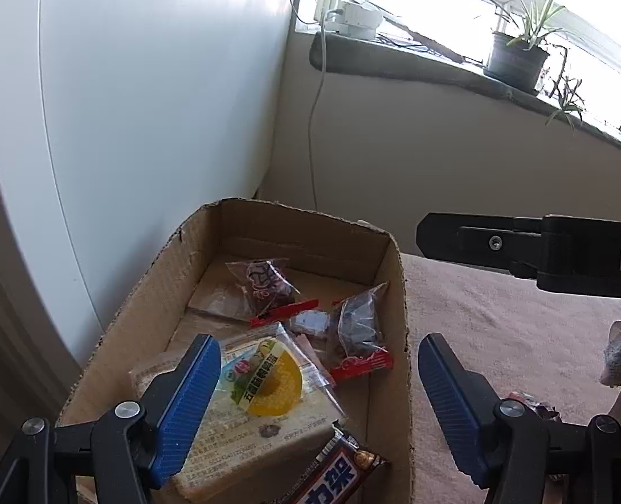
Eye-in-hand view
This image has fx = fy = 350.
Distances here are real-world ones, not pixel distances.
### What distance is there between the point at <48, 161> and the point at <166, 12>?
It comes to 0.144 m.

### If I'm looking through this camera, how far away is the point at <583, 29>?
Somewhere near 0.949 m.

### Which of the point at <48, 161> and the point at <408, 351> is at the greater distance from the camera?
The point at <408, 351> is further.

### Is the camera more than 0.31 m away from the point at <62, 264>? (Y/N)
N.

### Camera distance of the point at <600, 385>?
It's 0.254 m away.

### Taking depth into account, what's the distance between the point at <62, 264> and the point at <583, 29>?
roughly 1.833 m

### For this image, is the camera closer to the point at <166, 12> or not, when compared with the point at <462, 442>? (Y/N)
N.

